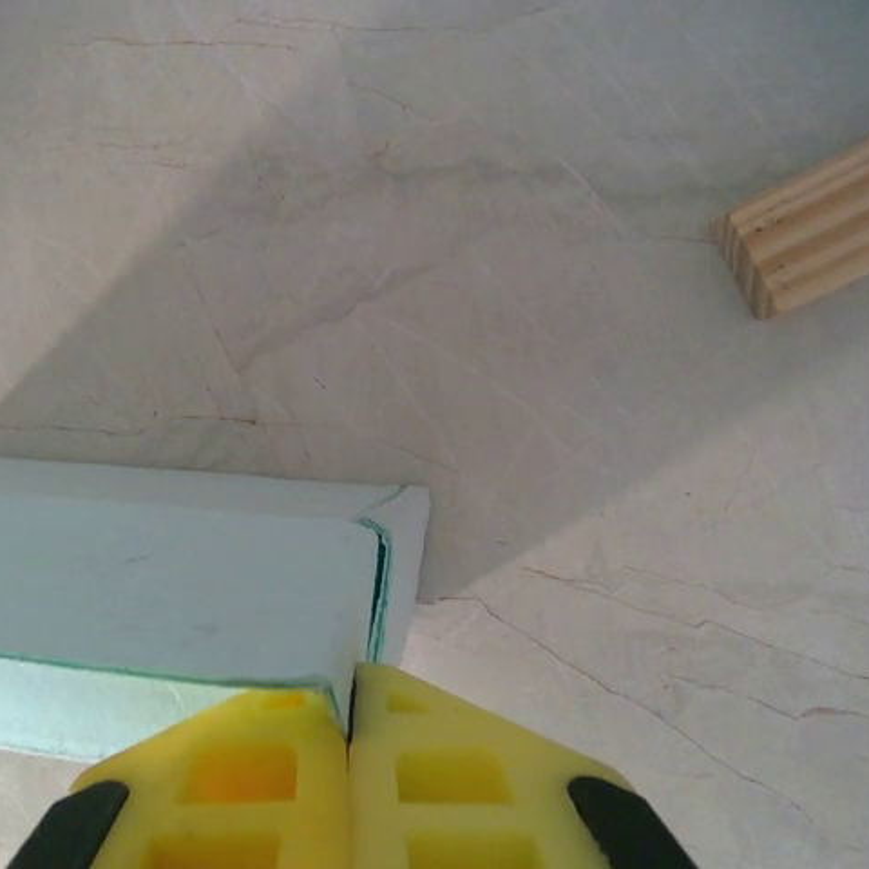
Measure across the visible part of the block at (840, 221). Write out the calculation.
True size: about 2.7 cm
Endpoints: (815, 171), (866, 273)
Apparent size = sqrt((866 - 815)^2 + (273 - 171)^2) = 114 px
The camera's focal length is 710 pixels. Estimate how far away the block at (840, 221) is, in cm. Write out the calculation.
Distance from the camera = focal length * true size / apparent size = 710 * 2.7 / 114 = 16.8 cm
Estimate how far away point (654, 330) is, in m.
0.19
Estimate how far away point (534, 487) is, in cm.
19.9
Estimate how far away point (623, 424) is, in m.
0.19
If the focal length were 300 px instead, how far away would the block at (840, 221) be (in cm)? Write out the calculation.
Distance from the camera = focal length * true size / apparent size = 300 * 2.7 / 114 = 7.1 cm
